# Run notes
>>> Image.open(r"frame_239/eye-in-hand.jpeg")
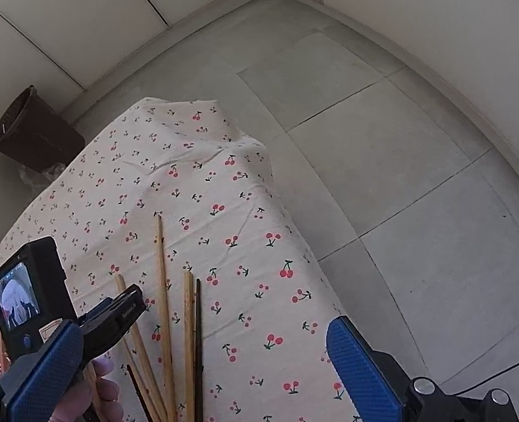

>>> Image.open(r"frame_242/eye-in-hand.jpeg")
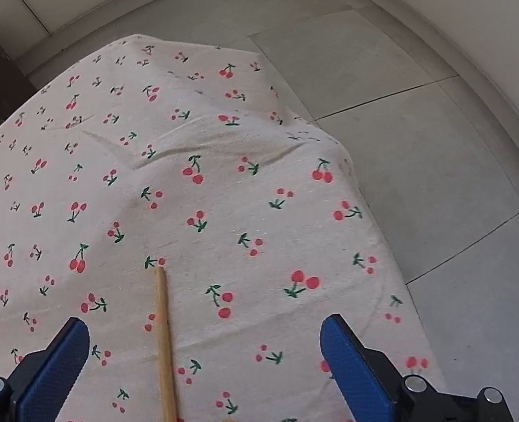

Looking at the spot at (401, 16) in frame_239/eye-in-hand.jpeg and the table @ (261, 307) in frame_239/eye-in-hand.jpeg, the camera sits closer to the table @ (261, 307) in frame_239/eye-in-hand.jpeg.
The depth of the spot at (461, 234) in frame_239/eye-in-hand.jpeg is 0.472 m.
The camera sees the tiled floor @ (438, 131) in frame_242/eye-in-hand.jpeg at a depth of 0.473 m.
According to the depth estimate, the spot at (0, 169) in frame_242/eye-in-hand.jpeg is 0.211 m from the camera.
